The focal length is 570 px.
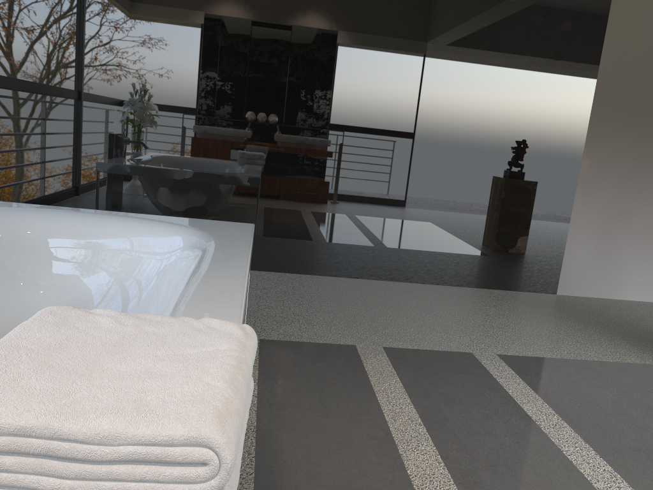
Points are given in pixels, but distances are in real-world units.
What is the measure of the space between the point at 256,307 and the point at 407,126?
154 centimetres

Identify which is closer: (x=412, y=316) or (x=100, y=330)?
(x=100, y=330)

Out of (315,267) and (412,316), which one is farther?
(315,267)

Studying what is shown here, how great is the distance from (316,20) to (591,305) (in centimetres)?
254

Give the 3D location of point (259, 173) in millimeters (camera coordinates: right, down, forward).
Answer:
(-419, -416, 3558)

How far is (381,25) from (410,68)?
317 mm

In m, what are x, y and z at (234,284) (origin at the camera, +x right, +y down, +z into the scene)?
(-0.24, 0.12, 1.48)

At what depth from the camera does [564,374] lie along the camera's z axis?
97.4 inches

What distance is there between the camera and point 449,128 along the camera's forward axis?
11.9 feet

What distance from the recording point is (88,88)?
11.0 feet

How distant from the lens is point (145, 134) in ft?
11.3

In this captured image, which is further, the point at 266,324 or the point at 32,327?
the point at 266,324

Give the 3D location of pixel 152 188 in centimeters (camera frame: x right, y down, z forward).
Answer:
(-108, -32, 351)

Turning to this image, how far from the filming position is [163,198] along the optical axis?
3.53 m

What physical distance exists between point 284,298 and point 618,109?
2525mm

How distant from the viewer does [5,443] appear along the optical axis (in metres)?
0.52

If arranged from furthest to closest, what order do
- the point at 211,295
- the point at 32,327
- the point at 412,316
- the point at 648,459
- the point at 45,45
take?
the point at 45,45 → the point at 412,316 → the point at 648,459 → the point at 211,295 → the point at 32,327

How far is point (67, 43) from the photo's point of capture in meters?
3.30

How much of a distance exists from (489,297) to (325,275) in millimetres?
1068

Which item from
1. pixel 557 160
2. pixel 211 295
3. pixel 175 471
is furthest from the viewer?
pixel 557 160

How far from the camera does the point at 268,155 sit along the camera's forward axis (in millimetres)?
3545

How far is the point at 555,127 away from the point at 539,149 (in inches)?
6.9

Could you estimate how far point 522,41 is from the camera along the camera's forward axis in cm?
357
